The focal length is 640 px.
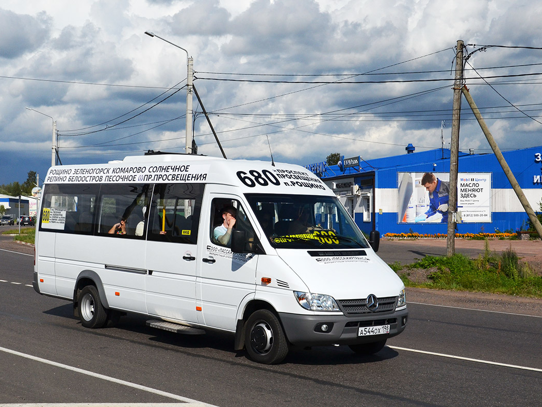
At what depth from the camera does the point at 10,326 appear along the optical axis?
32.6 ft

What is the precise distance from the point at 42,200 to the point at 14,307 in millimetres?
2310

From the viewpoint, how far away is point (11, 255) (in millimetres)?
27776

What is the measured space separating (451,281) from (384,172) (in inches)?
1125

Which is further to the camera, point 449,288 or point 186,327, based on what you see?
point 449,288

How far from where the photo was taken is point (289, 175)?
8.66m

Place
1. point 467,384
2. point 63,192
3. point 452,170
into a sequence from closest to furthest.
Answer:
point 467,384
point 63,192
point 452,170

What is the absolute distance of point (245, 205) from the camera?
26.0ft

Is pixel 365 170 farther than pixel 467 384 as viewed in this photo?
Yes

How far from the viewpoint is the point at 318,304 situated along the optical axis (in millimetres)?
7040

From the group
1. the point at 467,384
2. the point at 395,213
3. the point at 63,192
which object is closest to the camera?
the point at 467,384

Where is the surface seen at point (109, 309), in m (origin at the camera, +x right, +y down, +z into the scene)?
(-2.52, 1.65, 9.85)

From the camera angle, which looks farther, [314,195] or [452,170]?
[452,170]

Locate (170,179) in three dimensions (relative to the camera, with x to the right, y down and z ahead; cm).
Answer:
(-144, -34, 908)

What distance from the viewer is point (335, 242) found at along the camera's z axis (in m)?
7.96

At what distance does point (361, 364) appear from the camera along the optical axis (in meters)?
7.77

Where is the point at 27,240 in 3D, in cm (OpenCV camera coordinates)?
(-1468, 222, 3797)

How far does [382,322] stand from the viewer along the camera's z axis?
735 centimetres

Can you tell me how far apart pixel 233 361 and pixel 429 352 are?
270 centimetres

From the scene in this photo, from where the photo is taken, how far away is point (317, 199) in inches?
337

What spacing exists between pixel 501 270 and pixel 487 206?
99.7 feet

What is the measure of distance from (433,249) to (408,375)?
2720 centimetres

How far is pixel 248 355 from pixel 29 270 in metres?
14.3
